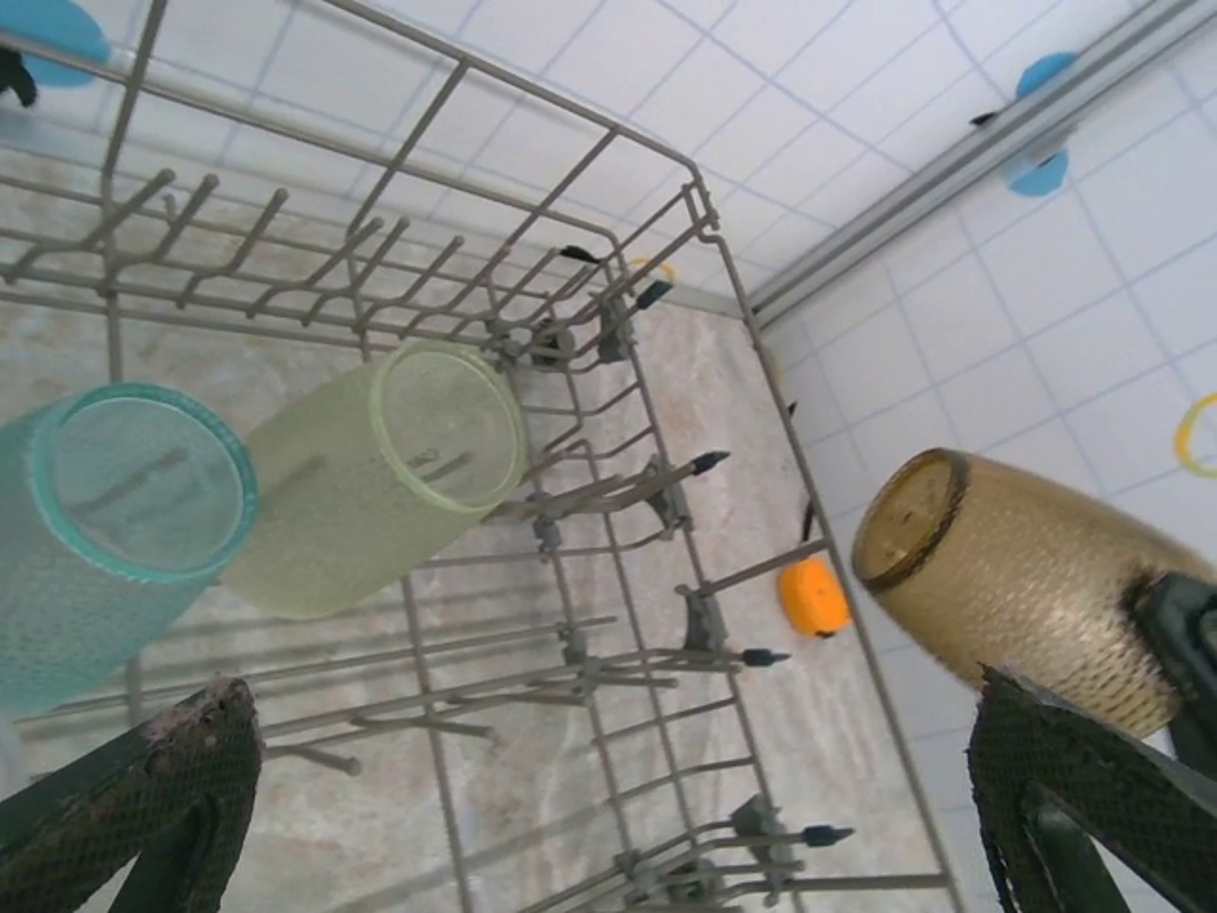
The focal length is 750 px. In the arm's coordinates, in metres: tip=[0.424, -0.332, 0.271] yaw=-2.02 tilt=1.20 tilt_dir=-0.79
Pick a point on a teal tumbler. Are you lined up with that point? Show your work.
Teal tumbler: at (128, 489)
Spot straight below the gripper: (135, 871)
Offset right in the picture ≈ -0.054 m
Offset up in the picture ≈ 0.068 m
Picture right, in the arm's axes = (cos(yaw), sin(yaw)) = (cos(-2.02), sin(-2.02)) = (-0.434, -0.901)
Picture up, in the arm's axes = (-sin(yaw), cos(yaw)) = (0.901, -0.434)
Move = offset right · picture right + offset up · picture up = -0.054 · (-0.434, -0.901) + 0.068 · (0.901, -0.434) = (0.085, 0.019) m
Target = tip + move = (0.424, -0.332) + (0.085, 0.019) = (0.509, -0.313) m
Distance to move = √(0.085² + 0.019²) = 0.087 m
Lined up (within 0.02 m)? 0.087 ≥ 0.02, so no
